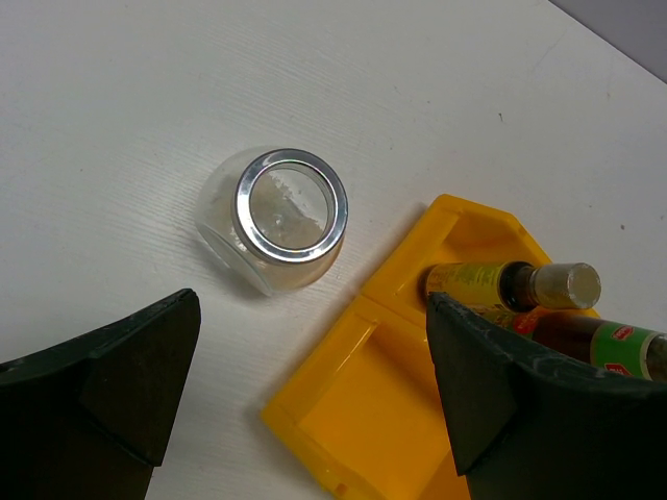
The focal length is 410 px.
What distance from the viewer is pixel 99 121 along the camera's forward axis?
0.301 meters

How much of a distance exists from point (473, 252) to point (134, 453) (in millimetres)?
339

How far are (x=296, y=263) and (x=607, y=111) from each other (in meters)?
0.470

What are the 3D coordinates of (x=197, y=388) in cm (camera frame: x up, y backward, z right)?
(-10.1, -30.7, -9.6)

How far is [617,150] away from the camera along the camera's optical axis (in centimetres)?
48.7

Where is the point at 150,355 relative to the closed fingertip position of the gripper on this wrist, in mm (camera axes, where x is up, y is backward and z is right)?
(-10, 41, -41)

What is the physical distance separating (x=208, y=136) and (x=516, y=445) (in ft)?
1.015

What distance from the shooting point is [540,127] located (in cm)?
44.8

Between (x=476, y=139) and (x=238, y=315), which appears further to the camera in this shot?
(x=476, y=139)

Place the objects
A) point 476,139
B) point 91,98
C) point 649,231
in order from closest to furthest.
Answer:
1. point 91,98
2. point 476,139
3. point 649,231

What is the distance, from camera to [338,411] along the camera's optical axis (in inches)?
13.33

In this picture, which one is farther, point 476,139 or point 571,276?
point 476,139

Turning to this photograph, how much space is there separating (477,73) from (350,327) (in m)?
0.304

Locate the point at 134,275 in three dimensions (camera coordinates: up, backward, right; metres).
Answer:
(-0.016, -0.300, -0.140)

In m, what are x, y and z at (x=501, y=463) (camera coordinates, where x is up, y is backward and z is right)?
(-0.044, -0.086, 0.037)

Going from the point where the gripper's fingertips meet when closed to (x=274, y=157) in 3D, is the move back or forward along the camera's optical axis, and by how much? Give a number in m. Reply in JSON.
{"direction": "forward", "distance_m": 0.085}

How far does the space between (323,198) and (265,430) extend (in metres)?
0.193

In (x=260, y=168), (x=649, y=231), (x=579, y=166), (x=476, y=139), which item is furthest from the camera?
(x=649, y=231)

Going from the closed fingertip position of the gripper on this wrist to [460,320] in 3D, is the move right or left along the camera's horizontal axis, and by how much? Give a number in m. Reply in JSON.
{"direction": "right", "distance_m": 0.042}

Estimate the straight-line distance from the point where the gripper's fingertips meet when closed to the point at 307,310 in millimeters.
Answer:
194

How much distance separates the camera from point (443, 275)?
0.343 meters

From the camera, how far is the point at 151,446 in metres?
0.110

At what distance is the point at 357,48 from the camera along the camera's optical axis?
0.380 meters

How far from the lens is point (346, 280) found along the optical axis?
355 millimetres

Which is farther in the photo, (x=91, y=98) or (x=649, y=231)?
(x=649, y=231)

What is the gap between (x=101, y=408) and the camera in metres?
0.085

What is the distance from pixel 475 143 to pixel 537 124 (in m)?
0.091
